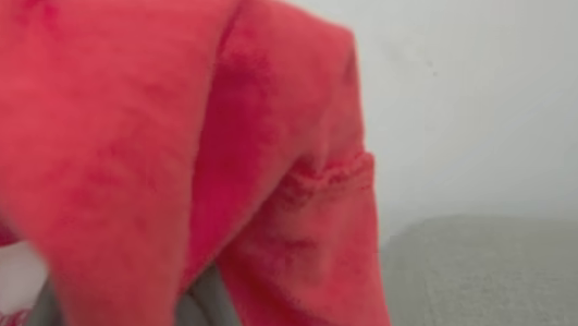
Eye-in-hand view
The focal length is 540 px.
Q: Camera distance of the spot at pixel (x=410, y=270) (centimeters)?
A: 47.2 cm.
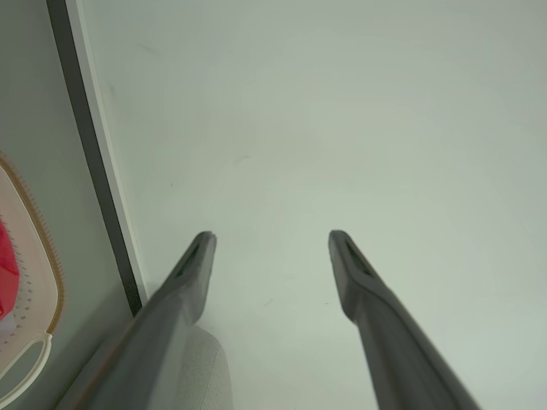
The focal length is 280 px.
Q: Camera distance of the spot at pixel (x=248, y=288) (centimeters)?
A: 78.2 cm.
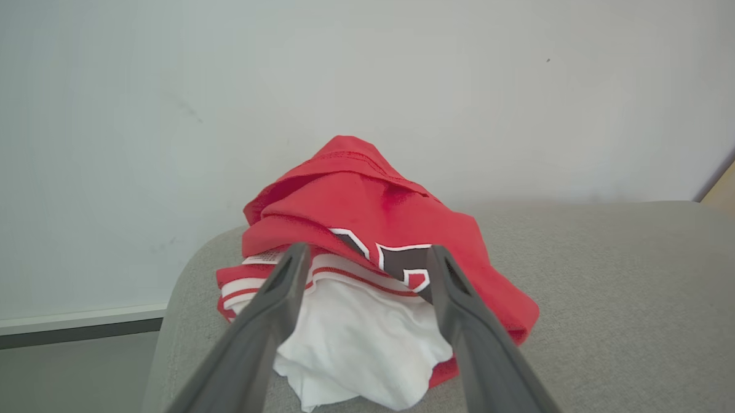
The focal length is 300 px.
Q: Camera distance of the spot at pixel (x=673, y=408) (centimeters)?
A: 17.5 cm.
